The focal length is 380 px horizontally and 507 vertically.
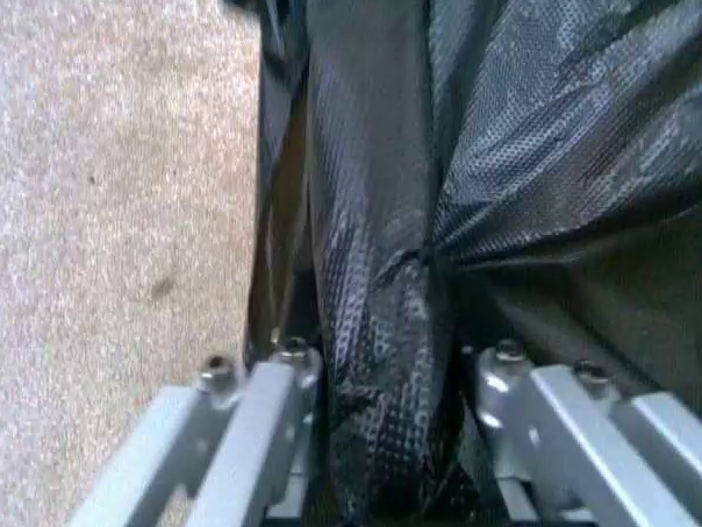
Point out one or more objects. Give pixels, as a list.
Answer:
- bag (386, 280)

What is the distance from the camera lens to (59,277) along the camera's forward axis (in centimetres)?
31.4

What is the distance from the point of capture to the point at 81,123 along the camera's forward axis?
349mm

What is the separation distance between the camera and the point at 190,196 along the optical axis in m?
0.349

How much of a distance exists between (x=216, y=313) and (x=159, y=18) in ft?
0.797

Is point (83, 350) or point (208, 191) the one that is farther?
point (208, 191)

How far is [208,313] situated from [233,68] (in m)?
0.193

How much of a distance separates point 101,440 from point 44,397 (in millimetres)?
51

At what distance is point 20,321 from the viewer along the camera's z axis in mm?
301

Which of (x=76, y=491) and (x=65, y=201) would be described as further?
(x=65, y=201)

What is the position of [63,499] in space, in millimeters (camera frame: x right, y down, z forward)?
(-213, 131, 275)

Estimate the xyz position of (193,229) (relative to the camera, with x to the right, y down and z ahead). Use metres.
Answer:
(-0.143, -0.023, 0.342)

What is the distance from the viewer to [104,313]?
1.026 feet

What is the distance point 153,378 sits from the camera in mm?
307

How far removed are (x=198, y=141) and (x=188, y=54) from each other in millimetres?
76

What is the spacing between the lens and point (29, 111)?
344 mm

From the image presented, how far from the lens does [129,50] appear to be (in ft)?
1.226
